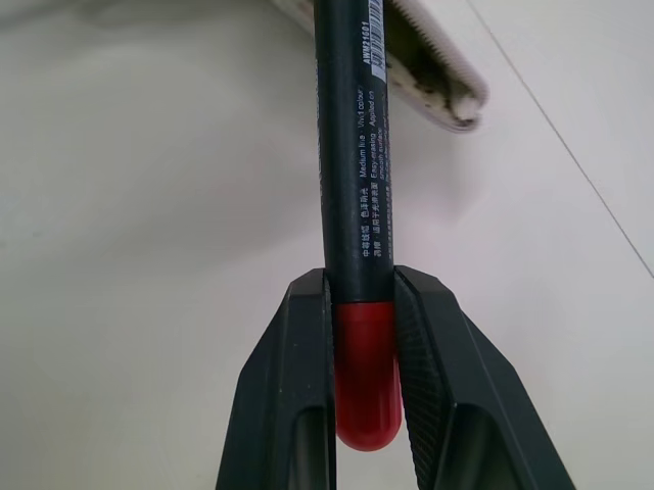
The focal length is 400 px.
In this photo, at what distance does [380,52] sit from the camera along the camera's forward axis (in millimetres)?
92

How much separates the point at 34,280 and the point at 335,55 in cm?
12.1

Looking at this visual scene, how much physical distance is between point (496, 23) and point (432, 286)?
0.255 meters

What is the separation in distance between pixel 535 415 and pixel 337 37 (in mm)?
82

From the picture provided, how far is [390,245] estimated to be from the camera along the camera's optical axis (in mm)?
92

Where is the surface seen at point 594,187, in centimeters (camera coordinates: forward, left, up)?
(25.3, -17.3, 3.6)

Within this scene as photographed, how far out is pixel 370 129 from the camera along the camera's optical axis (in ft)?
0.292

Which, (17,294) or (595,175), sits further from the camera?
(595,175)

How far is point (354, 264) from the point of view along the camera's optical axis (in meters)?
0.087

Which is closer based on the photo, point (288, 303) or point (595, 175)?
point (288, 303)

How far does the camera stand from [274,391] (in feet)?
0.198

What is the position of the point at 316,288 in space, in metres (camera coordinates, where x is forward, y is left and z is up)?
(0.081, 0.001, -0.009)

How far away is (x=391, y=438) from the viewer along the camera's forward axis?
9.0cm

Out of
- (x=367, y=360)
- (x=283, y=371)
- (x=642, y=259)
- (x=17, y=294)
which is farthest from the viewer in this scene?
(x=642, y=259)

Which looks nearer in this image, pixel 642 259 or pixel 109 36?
pixel 109 36

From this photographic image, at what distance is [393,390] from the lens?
3.46 inches

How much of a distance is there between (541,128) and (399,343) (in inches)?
8.78

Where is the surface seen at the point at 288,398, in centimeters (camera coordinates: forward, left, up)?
(5.9, 0.5, -2.3)

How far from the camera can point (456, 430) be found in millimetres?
60

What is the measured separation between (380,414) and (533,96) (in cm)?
24.7

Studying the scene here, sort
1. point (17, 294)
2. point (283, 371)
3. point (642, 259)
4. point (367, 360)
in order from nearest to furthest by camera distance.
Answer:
point (283, 371), point (367, 360), point (17, 294), point (642, 259)

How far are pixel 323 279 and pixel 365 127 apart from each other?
1.37 inches

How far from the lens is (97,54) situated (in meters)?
0.160
